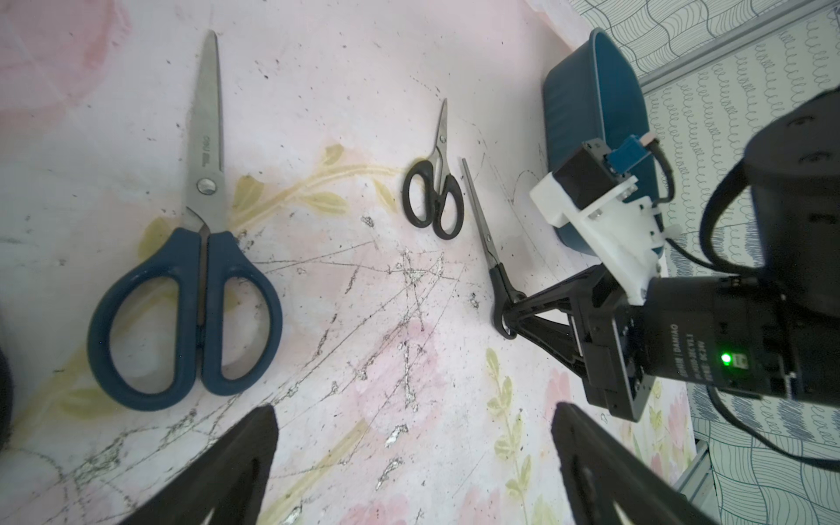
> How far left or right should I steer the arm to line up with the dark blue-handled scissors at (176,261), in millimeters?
102 left
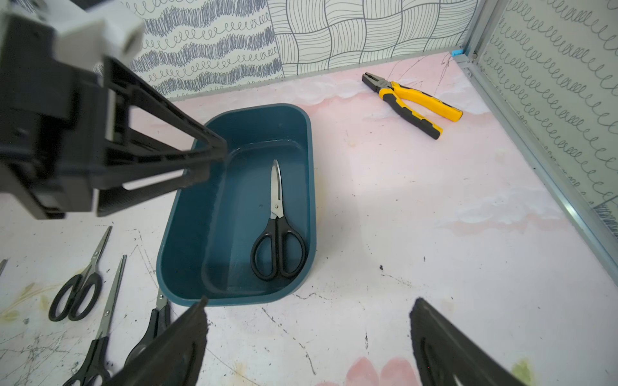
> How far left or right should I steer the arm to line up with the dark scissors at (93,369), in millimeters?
228 left
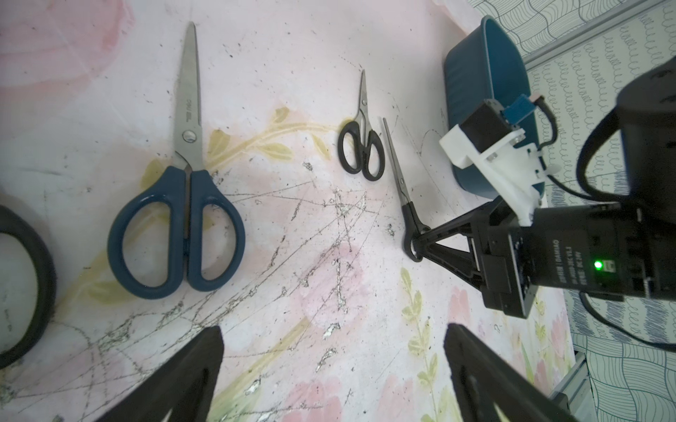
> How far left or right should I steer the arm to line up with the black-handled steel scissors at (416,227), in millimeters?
91 right
